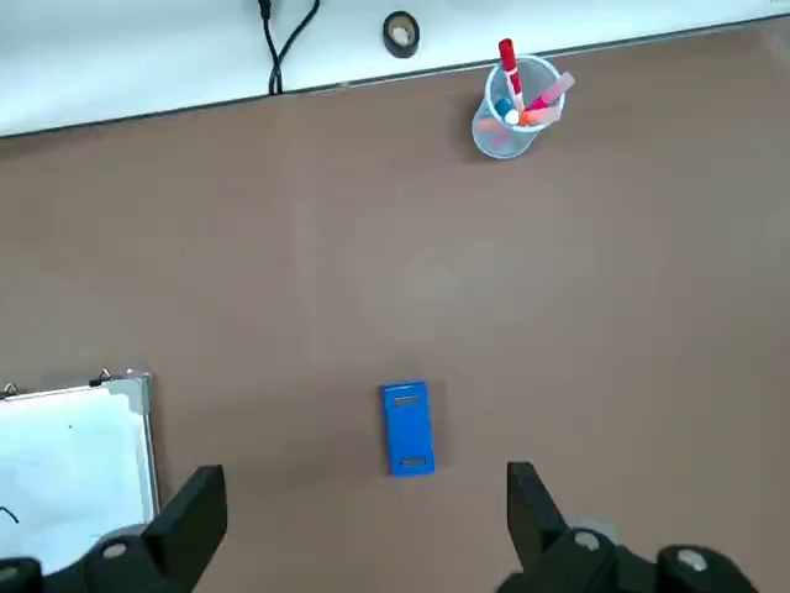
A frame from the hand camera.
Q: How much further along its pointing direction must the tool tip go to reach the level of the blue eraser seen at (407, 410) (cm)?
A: 39.9
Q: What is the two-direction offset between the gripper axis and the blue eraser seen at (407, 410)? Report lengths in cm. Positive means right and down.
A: [2.0, 12.5]
